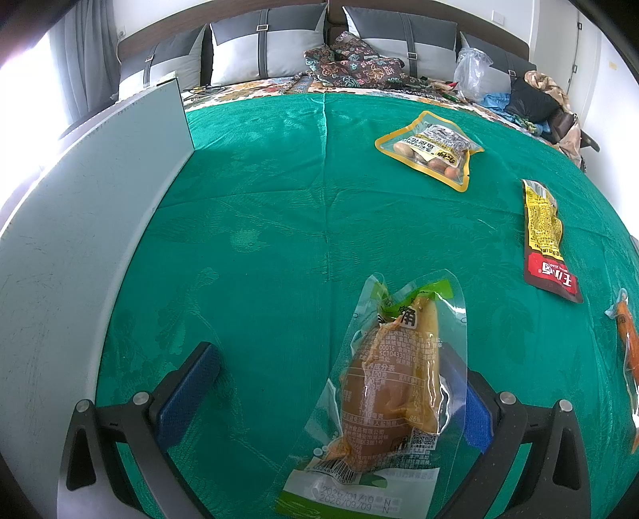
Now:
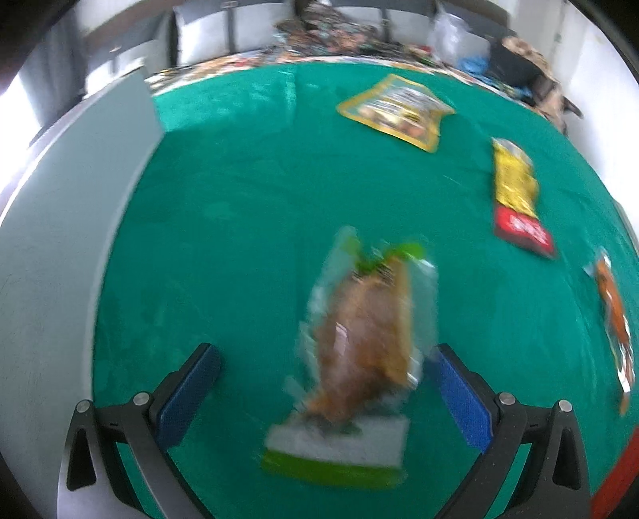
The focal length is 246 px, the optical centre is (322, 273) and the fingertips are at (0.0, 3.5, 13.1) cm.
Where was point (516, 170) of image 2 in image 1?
[543, 212]
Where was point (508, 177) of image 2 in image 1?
[536, 219]
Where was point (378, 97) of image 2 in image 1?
[413, 133]
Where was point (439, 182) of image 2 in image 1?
[470, 224]
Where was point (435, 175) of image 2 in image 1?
[466, 217]
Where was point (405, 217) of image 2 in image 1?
[437, 259]
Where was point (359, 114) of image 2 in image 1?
[394, 150]
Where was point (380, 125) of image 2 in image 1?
[415, 163]
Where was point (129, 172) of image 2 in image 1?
[156, 186]
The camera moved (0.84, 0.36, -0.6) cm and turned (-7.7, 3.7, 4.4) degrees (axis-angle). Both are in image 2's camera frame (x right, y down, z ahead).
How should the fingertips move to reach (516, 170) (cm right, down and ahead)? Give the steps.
In image 1: (543, 212)
Lens distortion: too large to triangulate
Estimated depth ~ 17.3 cm
Right of the camera ~ 19.5 cm
Down from the camera ~ -10.4 cm
Offset = (right, down, depth) - fingertips = (19.5, -10.4, 17.3) - (0.0, 3.5, 13.1) = (19.5, -13.9, 4.2) cm
If I closed now, would that point be between the fingertips? no
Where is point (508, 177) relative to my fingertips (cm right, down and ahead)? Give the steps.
In image 1: (536, 219)
Lens distortion: too large to triangulate
Estimated depth ~ 16.9 cm
Right of the camera ~ 17.5 cm
Down from the camera ~ -9.1 cm
Offset = (right, down, depth) - fingertips = (17.5, -9.1, 16.9) - (0.0, 3.5, 13.1) = (17.5, -12.6, 3.8) cm
If I closed now, would that point be between the fingertips? no
